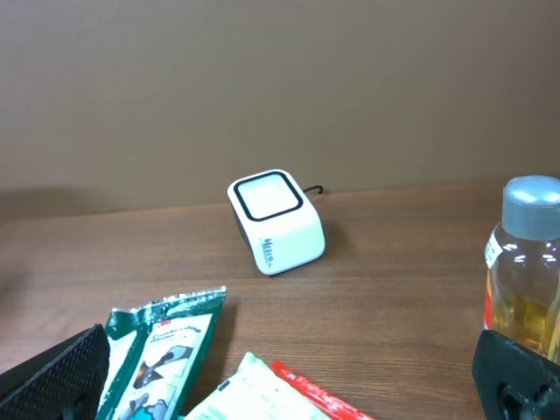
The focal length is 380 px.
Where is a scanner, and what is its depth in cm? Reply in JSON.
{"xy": [277, 222], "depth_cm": 44.2}
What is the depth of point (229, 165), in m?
0.652
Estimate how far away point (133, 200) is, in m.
0.723
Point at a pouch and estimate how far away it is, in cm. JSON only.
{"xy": [260, 396], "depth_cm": 27.3}
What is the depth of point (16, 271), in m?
0.586
